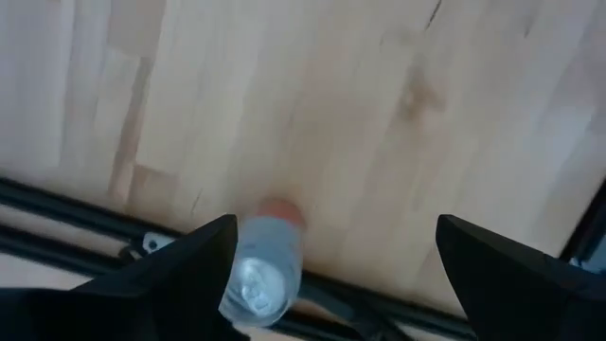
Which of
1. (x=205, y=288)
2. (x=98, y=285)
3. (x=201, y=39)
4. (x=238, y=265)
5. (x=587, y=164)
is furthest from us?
(x=587, y=164)

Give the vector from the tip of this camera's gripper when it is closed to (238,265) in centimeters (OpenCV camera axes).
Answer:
(-5.7, 4.4, 10.1)

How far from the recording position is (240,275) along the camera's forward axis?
8.29 inches

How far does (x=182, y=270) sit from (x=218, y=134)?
0.843 ft

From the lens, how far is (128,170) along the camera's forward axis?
0.323 m

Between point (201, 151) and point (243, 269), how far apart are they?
0.154 m

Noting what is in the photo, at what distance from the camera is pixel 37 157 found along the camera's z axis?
0.321 m

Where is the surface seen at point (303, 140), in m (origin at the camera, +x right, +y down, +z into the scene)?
(-0.002, -0.034, 0.313)

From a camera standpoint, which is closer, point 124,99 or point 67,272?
point 124,99

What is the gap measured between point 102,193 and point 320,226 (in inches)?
9.44

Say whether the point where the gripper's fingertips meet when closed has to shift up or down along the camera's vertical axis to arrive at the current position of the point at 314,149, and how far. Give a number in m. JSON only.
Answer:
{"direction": "up", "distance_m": 0.044}

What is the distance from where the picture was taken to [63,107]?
30.8 centimetres

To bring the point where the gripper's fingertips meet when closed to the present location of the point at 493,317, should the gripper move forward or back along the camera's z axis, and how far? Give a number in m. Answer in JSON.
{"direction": "back", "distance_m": 0.032}

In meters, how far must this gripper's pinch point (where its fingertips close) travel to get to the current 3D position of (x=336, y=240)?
0.239

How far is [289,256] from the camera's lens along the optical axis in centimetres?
23.6

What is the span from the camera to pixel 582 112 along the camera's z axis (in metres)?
0.304

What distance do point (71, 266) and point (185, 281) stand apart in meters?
0.348

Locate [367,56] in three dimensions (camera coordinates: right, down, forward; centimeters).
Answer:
(5.9, -11.2, 29.2)

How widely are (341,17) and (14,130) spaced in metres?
0.350

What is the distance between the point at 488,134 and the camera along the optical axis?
0.310m

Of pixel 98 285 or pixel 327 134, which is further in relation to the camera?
pixel 327 134

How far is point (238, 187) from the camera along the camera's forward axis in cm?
32.7

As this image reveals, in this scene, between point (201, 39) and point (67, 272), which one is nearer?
point (201, 39)

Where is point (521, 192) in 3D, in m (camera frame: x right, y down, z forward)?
(0.231, 0.020, 0.326)

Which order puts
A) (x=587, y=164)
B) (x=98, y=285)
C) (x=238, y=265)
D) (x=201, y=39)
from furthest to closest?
(x=587, y=164)
(x=201, y=39)
(x=238, y=265)
(x=98, y=285)

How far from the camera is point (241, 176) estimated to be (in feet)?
1.062

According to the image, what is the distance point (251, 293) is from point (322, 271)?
0.153m
